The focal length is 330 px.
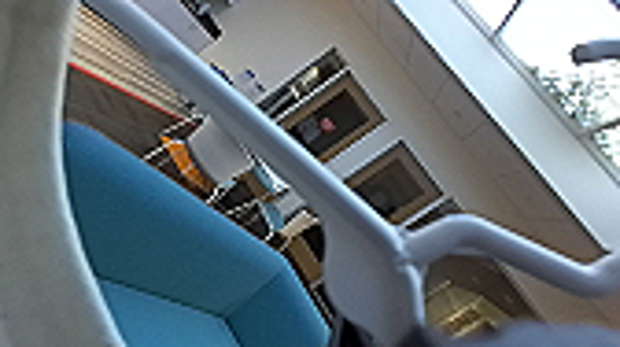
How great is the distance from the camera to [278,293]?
142.2cm

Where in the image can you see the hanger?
(304, 175)

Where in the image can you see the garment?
(35, 186)

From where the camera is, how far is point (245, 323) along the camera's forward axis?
4.617 feet

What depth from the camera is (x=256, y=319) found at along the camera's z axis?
1.40 meters

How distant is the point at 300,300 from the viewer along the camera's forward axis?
1.41 m

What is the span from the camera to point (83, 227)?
0.89m

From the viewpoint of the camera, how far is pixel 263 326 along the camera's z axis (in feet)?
4.55

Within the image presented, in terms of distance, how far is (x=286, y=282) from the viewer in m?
1.44
